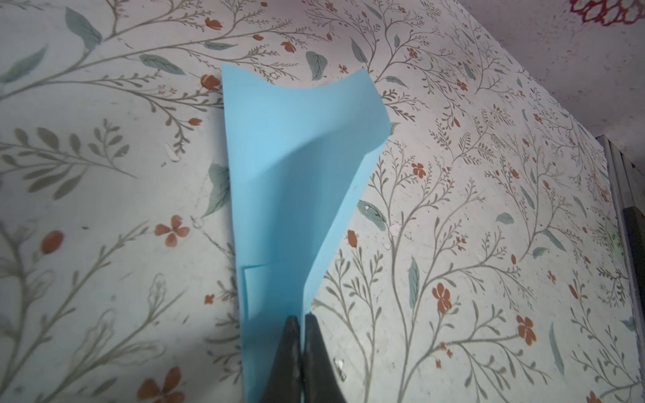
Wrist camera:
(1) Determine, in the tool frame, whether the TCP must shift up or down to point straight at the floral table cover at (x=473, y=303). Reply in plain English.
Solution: To aim directly at the floral table cover at (x=473, y=303), the end effector must shift, in its own frame, down.
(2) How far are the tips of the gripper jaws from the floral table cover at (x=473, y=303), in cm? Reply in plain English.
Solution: The gap between the jaw tips and the floral table cover at (x=473, y=303) is about 12.3 centimetres.
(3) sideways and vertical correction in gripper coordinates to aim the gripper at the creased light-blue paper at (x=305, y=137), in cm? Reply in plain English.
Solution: In the end effector's frame, pointing the fingers straight at the creased light-blue paper at (x=305, y=137) calls for a shift of 0.3 centimetres to the right and 5.8 centimetres up.
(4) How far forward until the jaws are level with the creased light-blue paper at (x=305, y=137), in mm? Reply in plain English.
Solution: Along the tool axis, the creased light-blue paper at (x=305, y=137) sits beyond the tool tip by 78 millimetres.
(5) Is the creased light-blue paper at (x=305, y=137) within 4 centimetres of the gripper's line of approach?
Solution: nope
